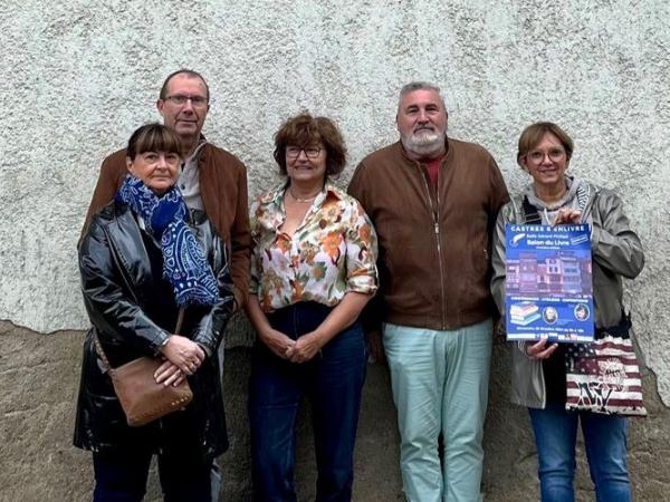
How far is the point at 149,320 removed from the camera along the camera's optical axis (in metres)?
2.77

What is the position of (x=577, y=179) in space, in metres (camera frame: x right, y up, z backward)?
(1.07, 0.32, -3.44)

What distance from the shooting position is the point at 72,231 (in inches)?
147

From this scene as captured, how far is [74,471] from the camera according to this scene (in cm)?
372

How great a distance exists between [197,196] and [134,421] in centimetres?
109

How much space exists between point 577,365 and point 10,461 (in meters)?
2.59

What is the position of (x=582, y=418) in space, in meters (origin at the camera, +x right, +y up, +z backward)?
(1.02, -0.69, -3.22)

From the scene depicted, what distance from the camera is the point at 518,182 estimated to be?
154 inches

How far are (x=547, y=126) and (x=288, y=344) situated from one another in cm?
147

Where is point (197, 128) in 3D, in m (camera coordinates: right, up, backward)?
(-0.60, 0.53, -3.46)

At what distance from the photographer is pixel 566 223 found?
10.6 ft

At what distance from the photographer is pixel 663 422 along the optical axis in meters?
3.84

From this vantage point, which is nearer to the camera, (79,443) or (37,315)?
(79,443)

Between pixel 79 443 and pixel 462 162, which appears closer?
pixel 79 443

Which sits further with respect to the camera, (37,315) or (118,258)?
(37,315)

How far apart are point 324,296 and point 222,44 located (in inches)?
55.0

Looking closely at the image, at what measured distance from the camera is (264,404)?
344 cm

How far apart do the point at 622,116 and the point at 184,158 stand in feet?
7.06

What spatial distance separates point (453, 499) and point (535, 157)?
1.55m

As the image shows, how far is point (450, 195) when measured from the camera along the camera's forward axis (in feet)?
11.6

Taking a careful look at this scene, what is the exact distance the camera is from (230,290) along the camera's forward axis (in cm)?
305
